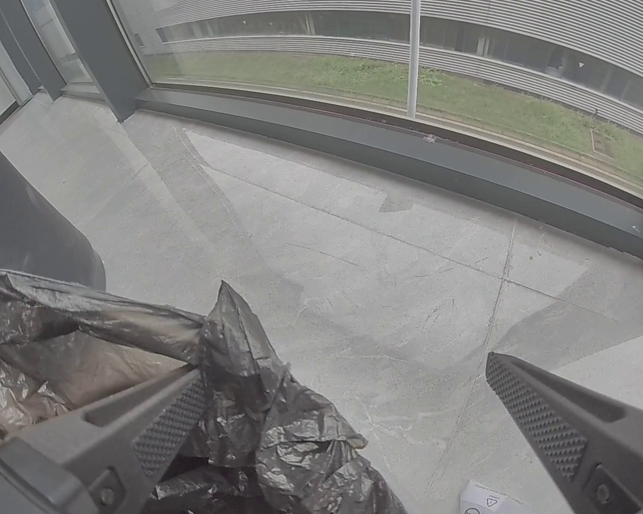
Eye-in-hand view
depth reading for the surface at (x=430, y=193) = 43.5 cm
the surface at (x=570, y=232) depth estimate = 34.6 cm
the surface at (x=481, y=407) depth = 28.6 cm
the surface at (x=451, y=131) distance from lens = 41.9 cm
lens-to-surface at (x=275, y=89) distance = 55.8 cm
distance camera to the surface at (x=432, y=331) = 34.6 cm
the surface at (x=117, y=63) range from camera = 62.7 cm
